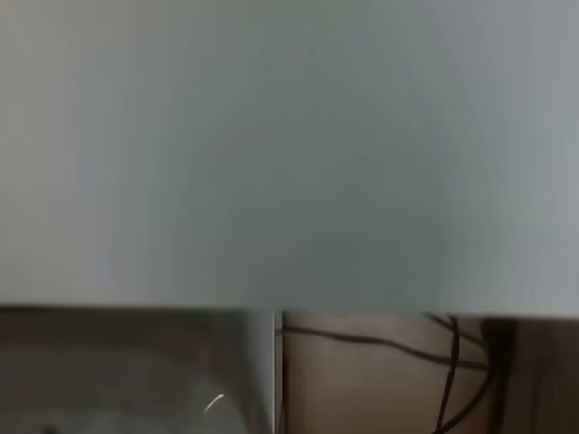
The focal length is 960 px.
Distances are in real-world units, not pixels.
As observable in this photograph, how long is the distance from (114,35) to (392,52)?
75 mm

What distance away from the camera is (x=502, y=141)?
26.3cm

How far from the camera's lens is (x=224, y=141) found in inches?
10.54

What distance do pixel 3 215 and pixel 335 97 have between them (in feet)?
0.332

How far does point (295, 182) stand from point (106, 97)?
2.26 inches

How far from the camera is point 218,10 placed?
0.839 feet

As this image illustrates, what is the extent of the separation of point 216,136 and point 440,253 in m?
0.072

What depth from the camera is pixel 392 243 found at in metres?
0.274

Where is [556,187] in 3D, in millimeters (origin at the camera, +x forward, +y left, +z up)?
(266, -74, 8)

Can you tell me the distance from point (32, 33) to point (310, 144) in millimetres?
81

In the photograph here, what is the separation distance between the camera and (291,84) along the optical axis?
26.1cm

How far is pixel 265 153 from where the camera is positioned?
268 mm

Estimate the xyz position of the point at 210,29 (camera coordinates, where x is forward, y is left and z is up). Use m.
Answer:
(0.257, 0.021, 0.051)

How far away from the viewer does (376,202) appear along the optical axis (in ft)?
0.889

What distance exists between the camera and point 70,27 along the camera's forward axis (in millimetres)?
260

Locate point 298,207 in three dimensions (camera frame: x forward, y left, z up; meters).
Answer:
(0.273, -0.003, 0.003)

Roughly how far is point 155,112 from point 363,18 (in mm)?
63

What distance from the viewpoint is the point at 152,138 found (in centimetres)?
26.9
